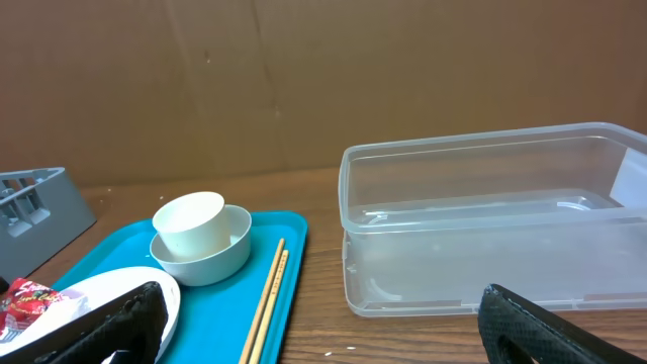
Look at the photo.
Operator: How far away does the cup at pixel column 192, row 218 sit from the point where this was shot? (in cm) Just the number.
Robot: 36.8
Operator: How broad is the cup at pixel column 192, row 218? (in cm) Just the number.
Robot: 7.3
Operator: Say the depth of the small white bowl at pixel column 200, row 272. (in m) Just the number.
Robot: 0.362
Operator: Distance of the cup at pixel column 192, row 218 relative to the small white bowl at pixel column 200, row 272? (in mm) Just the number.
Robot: 60
